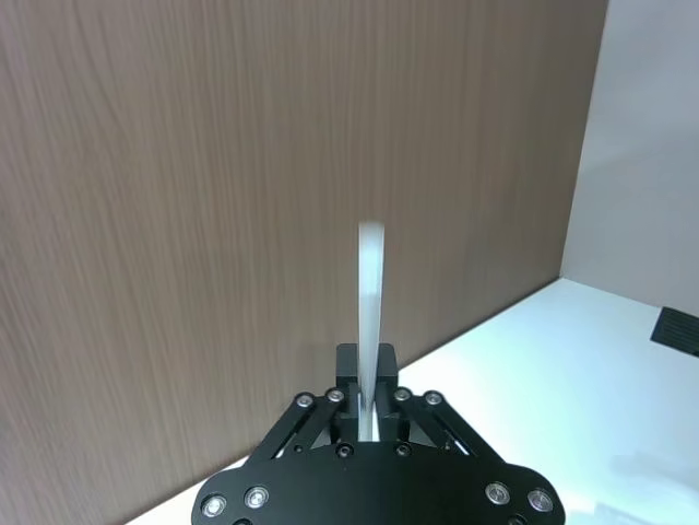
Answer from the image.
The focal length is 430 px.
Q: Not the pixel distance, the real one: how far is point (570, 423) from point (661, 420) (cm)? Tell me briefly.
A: Straight-line distance, point (570, 423) to point (661, 420): 11.9 cm.
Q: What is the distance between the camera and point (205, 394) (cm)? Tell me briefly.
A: The depth of point (205, 394) is 35.7 cm.
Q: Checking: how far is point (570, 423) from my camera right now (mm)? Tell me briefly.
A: The range from the camera to point (570, 423) is 465 mm.
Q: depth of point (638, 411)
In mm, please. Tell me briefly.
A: From the viewpoint of this photo, point (638, 411) is 498 mm away.
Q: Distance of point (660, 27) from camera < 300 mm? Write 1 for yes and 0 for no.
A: 0
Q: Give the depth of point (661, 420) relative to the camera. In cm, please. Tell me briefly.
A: Point (661, 420) has a depth from the camera of 48.8 cm.
